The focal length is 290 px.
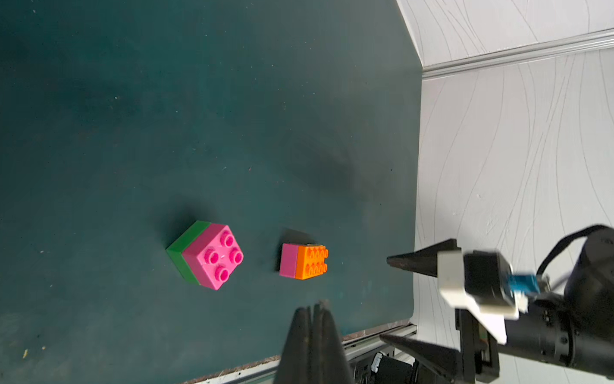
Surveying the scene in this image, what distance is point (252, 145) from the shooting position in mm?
293

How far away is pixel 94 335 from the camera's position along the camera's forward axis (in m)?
0.190

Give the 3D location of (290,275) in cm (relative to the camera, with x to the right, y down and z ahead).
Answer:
(-1.7, 8.3, 32.4)

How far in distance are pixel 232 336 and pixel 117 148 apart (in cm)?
18.1

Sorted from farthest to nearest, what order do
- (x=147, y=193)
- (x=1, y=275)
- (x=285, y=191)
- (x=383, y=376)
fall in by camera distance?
(x=383, y=376), (x=285, y=191), (x=147, y=193), (x=1, y=275)

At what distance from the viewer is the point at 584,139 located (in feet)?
2.230

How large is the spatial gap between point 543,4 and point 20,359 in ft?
3.277

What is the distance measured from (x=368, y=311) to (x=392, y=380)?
10.1 cm

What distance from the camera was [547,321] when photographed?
262 millimetres

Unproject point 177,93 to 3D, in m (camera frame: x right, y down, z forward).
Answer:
(-0.102, -0.074, 0.226)

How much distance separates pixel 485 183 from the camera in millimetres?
772

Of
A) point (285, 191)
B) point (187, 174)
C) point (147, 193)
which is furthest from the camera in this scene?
point (285, 191)

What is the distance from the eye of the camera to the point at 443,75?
0.889m

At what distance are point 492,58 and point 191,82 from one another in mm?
908

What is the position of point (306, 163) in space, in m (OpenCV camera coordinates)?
(0.000, -0.036, 0.372)

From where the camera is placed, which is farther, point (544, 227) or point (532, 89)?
point (532, 89)

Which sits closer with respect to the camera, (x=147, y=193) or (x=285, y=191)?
(x=147, y=193)

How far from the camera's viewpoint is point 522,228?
2.334ft

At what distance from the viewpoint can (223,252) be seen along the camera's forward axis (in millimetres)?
220

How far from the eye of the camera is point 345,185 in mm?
458

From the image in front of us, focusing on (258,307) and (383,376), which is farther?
(383,376)

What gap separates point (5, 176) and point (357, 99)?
444 millimetres

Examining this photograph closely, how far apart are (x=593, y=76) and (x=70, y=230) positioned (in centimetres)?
105.8
